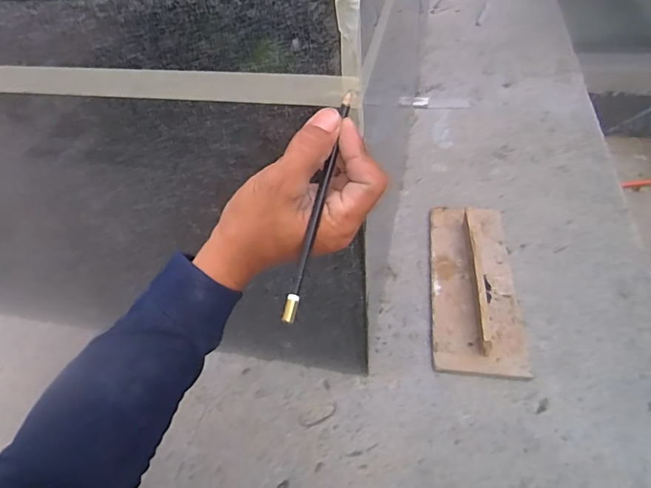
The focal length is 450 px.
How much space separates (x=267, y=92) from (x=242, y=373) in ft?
1.44

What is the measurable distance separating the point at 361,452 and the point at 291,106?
1.433 feet

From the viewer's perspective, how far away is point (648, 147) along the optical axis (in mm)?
2051

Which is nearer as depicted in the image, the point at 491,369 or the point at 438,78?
the point at 491,369

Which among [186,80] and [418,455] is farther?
[418,455]

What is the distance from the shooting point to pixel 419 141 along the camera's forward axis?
1.02 metres

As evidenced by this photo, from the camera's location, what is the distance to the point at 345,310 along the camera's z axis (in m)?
0.53

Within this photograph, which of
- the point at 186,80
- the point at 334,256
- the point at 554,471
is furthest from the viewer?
the point at 554,471

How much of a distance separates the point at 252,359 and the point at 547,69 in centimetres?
109.4

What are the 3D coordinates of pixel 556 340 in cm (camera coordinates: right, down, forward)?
(33.5, 14.0, 65.9)

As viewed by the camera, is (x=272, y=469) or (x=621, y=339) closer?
(x=272, y=469)

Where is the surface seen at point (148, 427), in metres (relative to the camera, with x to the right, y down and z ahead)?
(-0.127, 0.131, 0.324)

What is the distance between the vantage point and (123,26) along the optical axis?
334 millimetres

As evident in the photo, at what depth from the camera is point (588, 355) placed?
2.102 feet

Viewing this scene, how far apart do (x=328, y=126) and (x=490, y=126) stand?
0.84 metres

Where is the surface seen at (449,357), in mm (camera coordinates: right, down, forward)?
(174, 160, 639)

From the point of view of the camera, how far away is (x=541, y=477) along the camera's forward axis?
543mm

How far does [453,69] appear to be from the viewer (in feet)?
4.05

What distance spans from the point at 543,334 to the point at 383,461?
30.1cm

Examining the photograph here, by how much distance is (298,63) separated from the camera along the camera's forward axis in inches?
12.78

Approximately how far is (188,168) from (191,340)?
0.571 ft

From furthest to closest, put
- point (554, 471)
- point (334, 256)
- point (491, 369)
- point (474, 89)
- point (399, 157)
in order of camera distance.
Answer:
point (474, 89) > point (399, 157) > point (491, 369) > point (554, 471) > point (334, 256)

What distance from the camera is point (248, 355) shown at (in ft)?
2.21
